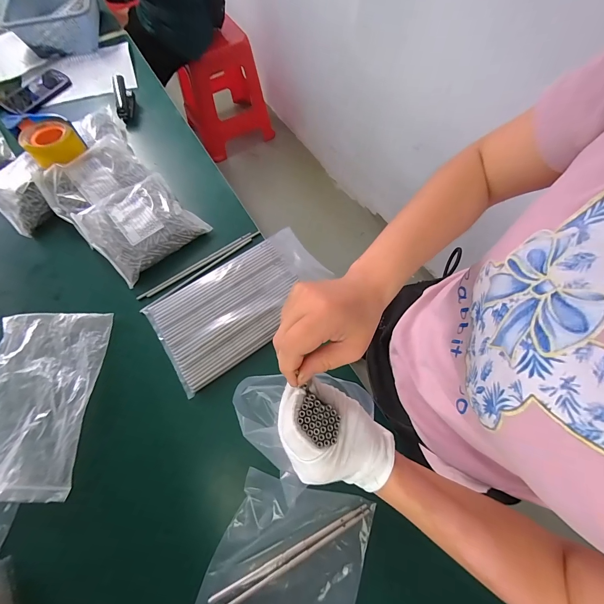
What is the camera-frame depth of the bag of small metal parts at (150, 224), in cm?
61.7
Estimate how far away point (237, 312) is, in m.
0.56
